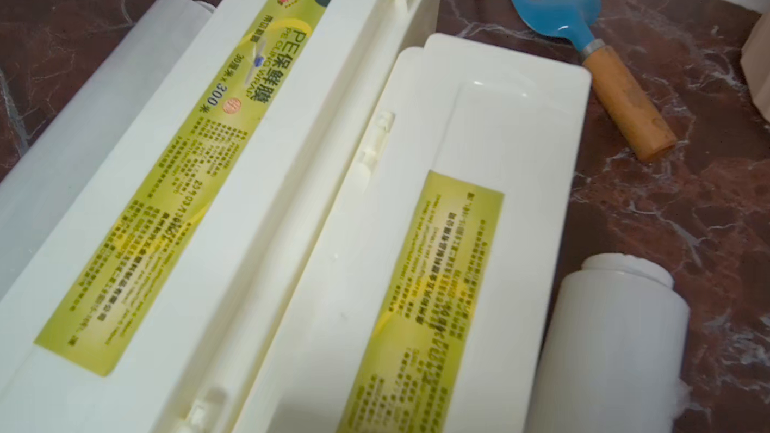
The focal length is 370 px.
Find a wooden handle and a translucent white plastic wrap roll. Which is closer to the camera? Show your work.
Wooden handle: at (645, 130), depth ≈ 23.2 cm
Translucent white plastic wrap roll: at (606, 390), depth ≈ 15.3 cm
Compare the depths: 15.3 < 23.2
Answer: translucent white plastic wrap roll
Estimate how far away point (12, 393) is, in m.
0.115
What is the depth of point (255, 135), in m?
0.151
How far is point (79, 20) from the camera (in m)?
0.306
